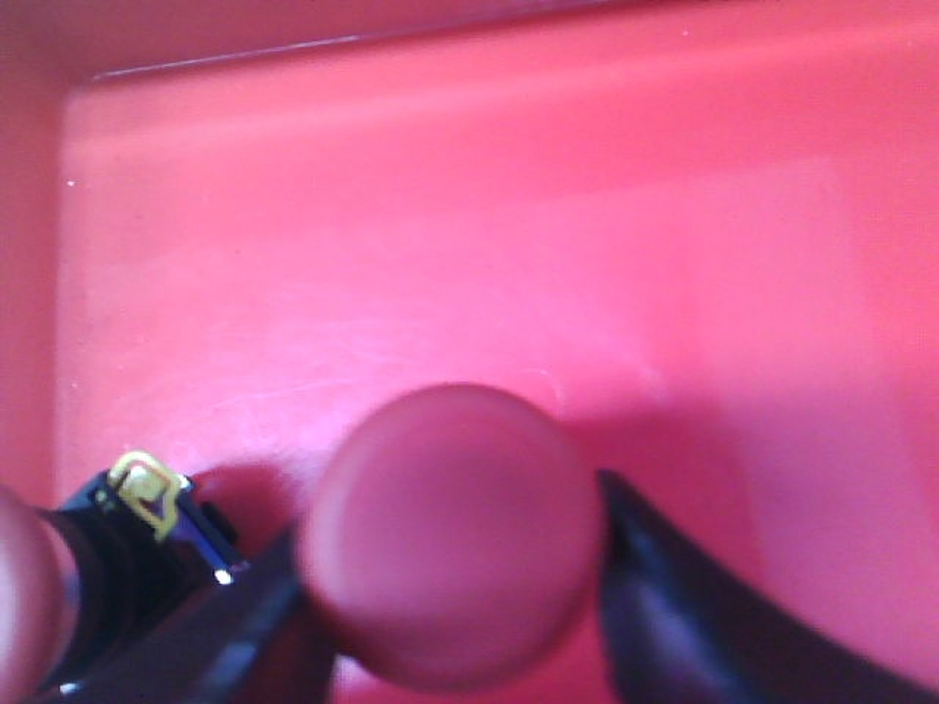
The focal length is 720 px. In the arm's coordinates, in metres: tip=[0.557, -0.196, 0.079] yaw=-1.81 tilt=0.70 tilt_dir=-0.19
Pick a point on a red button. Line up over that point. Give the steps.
Red button: pixel (457, 550)
Going straight down, the gripper lands at: (483, 533)
Gap right in the image ≈ -0.002 m
Gap up in the image ≈ -0.005 m
Image right, in the arm's axes = (cos(yaw), sin(yaw)) = (cos(-1.81), sin(-1.81)) = (-0.237, -0.972)
Image up, in the arm's axes = (-sin(yaw), cos(yaw)) = (0.972, -0.237)
Move = gap right × image right + gap up × image up = -0.002 × (-0.237, -0.972) + (-0.005) × (0.972, -0.237) = (-0.004, 0.003) m
Goal = tip + move = (0.557, -0.196) + (-0.004, 0.003) = (0.553, -0.193) m
Distance to move = √((-0.004)² + 0.003²) = 0.005 m
Lined up before moving (within 0.02 m)? 0.005 < 0.02, so yes
